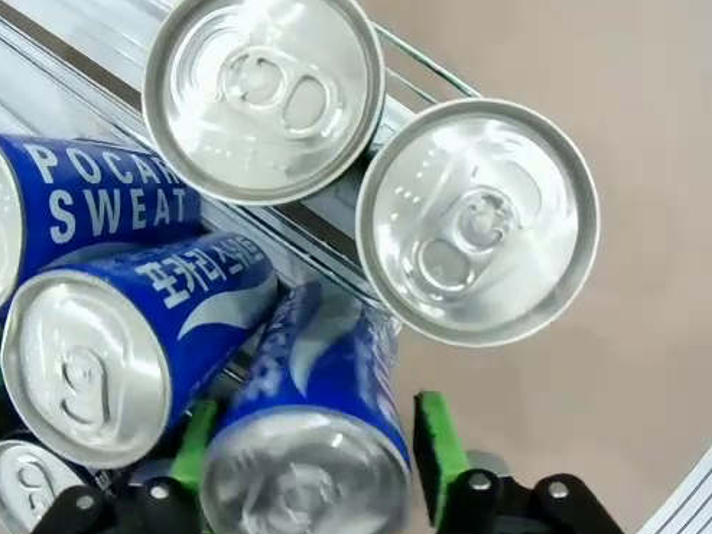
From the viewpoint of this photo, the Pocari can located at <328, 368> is 12.6cm away.
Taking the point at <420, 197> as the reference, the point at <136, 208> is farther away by 6.3cm.
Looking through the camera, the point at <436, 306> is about 10.8cm away.
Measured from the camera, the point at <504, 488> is 10.6cm away.
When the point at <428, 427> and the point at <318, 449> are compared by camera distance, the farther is the point at <428, 427>.
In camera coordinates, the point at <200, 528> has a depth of 8.9cm.
